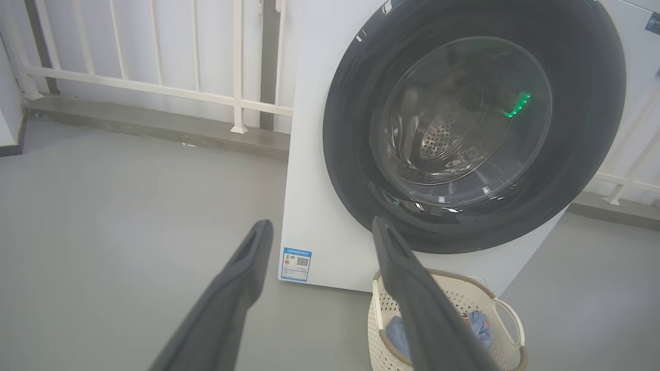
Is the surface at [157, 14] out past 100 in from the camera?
No
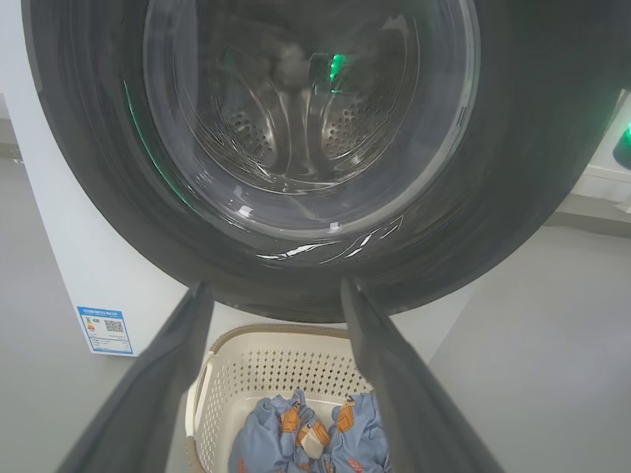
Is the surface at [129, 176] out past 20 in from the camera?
No
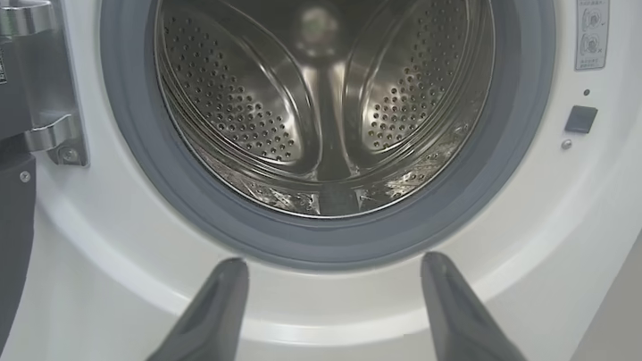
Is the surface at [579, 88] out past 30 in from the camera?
No
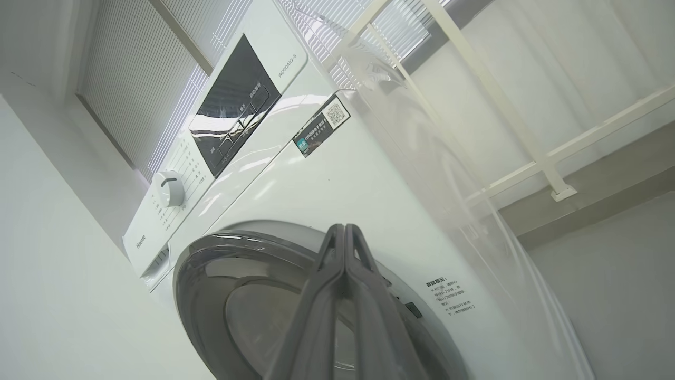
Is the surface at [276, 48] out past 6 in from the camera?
Yes
